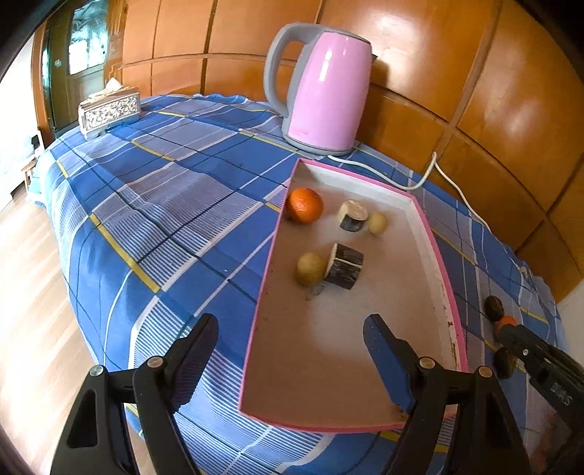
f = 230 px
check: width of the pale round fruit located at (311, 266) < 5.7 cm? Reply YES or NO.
YES
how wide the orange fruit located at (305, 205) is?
3.8 cm
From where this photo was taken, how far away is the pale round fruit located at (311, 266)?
18.3 cm
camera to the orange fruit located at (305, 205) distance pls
22.2 cm
